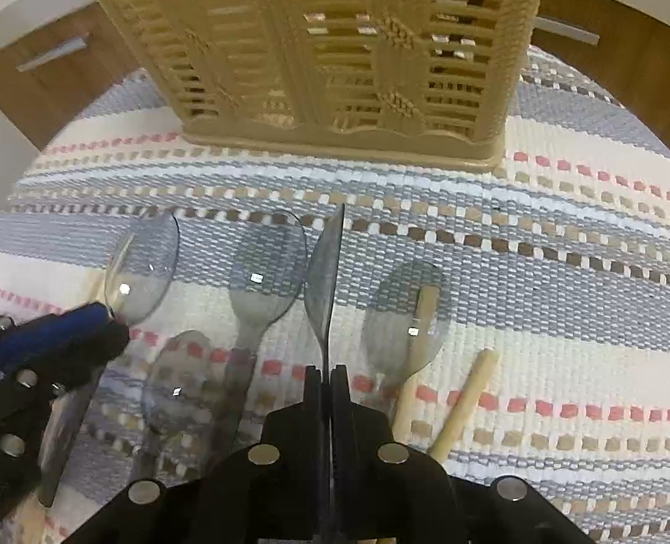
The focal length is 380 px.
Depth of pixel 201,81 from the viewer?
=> The camera is separated from pixel 201,81 by 16.2 cm.
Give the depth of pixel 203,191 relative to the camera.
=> Along the camera's viewing axis, pixel 203,191 is 19.7 cm out.
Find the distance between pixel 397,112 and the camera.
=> The estimated depth of pixel 397,112 from the camera is 15.6 cm.
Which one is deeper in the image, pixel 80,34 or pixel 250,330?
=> In this photo, of pixel 250,330 and pixel 80,34, the more distant one is pixel 80,34.
